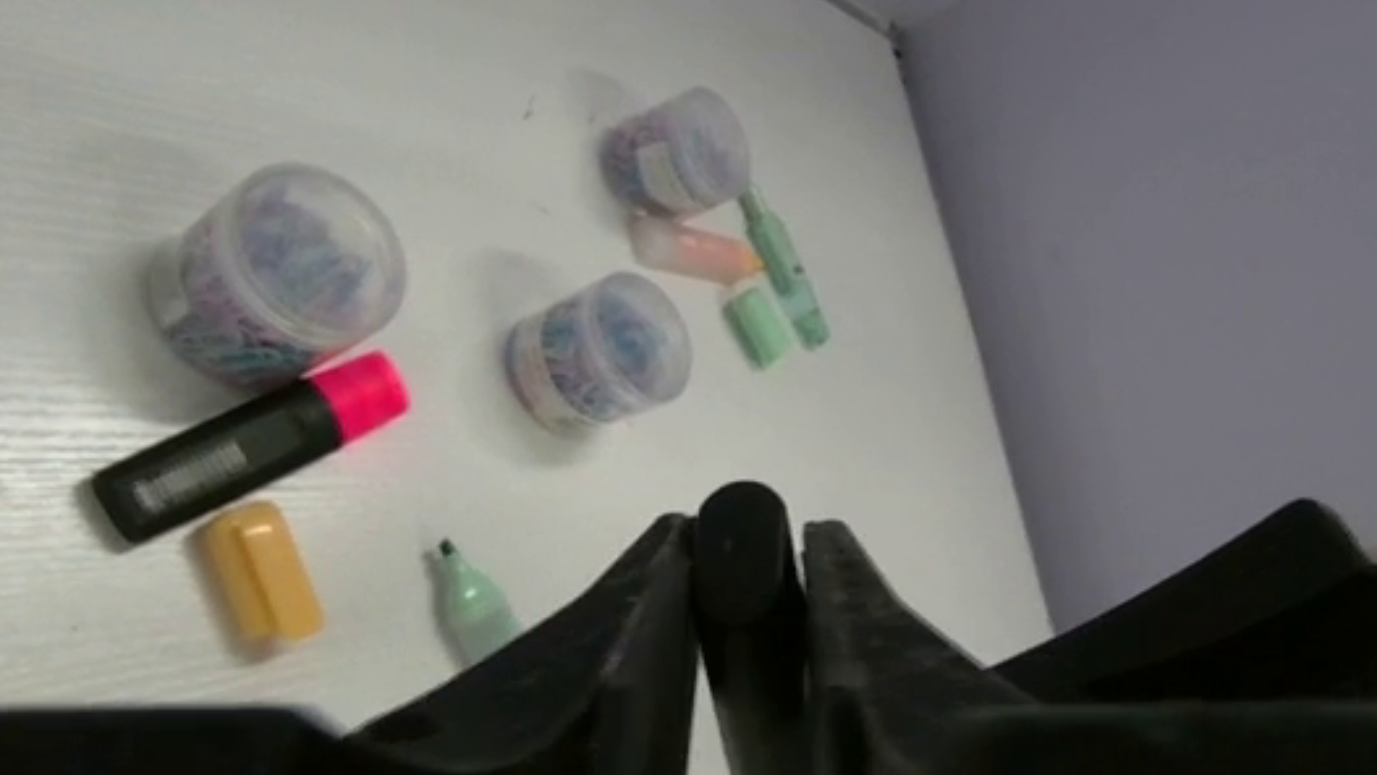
Which side of the image centre is crowded by the pink-black marker @ column 297, row 422, left or right?
left
Suppose the image were accidentally flipped top-to-bottom. On which side of centre would the pink-black marker @ column 297, row 422 then be, right or left?
left
Which direction, left or right, would you tug the pale green marker @ column 477, row 619 to get it farther from the middle of the image?
left
